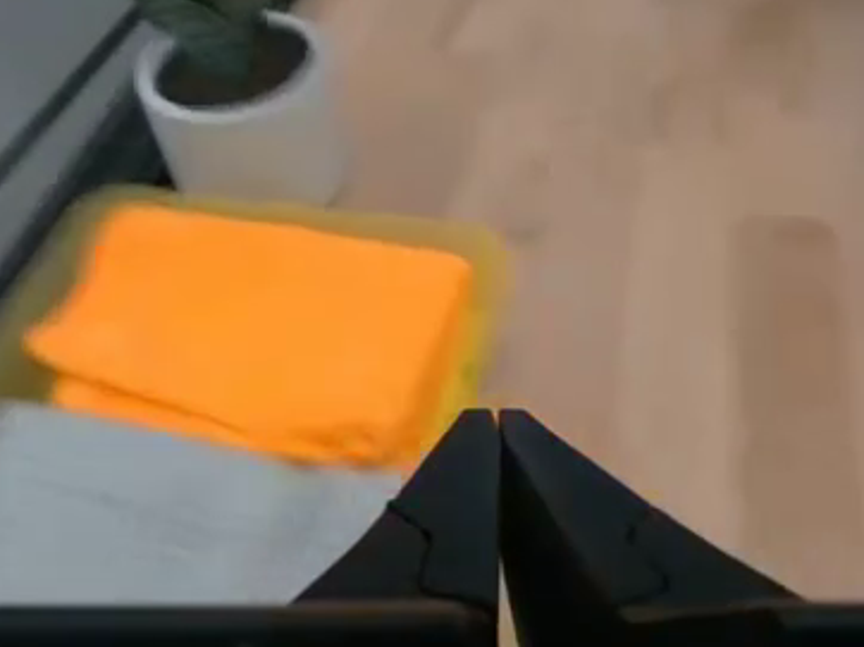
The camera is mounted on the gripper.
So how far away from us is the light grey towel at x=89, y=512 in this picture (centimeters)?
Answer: approx. 25.0 centimeters
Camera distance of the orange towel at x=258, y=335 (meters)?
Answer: approx. 0.292 meters
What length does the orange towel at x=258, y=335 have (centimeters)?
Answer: approx. 15.3 centimeters
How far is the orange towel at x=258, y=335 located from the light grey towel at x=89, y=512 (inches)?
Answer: approx. 3.3 inches
